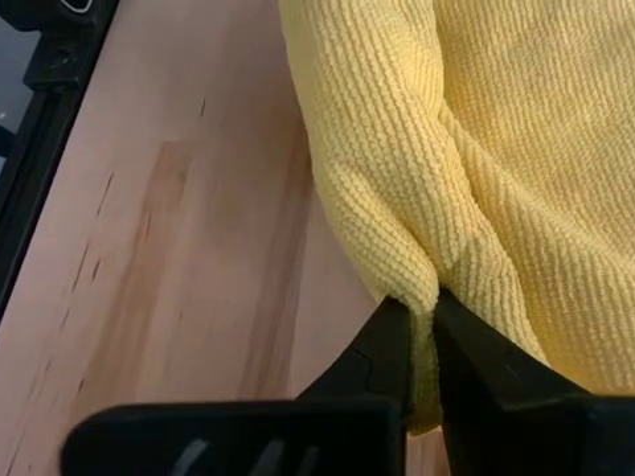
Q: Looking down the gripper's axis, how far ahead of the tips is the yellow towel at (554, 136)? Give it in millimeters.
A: Approx. 56 mm
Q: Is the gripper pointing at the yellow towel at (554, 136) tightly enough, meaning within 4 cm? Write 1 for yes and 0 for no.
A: 0
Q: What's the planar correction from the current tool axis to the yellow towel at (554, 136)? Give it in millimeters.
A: 51 mm to the right, 37 mm up
